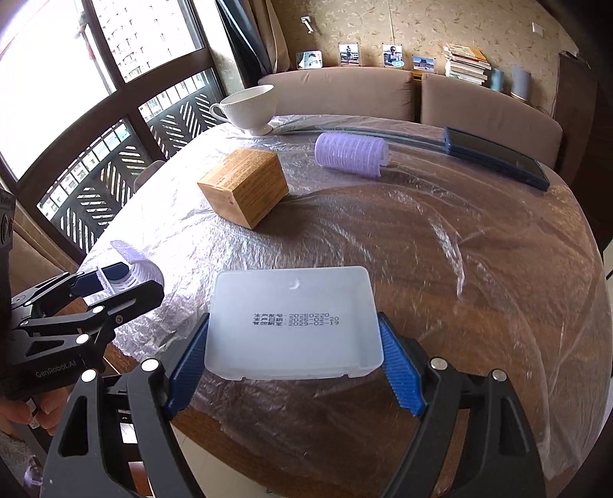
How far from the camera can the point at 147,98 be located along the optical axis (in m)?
0.803

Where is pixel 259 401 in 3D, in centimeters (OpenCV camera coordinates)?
(-2.1, 8.6, 12.1)

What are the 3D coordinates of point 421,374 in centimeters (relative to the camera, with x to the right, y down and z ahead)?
(4.4, 4.0, 6.6)

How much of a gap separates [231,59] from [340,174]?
4.637 feet

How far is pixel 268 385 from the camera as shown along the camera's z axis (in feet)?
0.416

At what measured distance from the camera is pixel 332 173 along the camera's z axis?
9.00 inches

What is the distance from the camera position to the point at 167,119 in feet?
3.463

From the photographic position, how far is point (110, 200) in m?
0.910

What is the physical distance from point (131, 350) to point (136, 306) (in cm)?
8.9

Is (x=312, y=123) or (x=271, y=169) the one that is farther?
(x=312, y=123)

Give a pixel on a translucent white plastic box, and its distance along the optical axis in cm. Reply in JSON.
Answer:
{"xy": [292, 325], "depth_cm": 10.1}

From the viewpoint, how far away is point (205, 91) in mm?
1195

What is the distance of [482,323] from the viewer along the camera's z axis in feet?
0.374

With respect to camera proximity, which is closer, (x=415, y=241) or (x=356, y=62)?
(x=415, y=241)

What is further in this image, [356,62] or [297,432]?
[356,62]

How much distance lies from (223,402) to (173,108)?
152.2 centimetres

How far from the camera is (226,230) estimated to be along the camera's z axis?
0.212 meters

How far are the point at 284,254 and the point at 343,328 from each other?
0.095 metres
